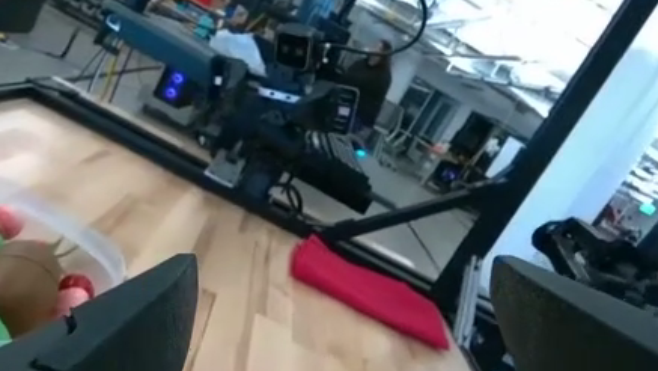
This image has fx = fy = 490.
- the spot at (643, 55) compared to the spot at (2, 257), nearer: the spot at (2, 257)
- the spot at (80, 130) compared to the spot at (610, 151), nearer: the spot at (80, 130)
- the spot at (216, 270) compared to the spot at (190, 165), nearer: the spot at (216, 270)
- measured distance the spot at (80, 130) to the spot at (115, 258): 39 centimeters
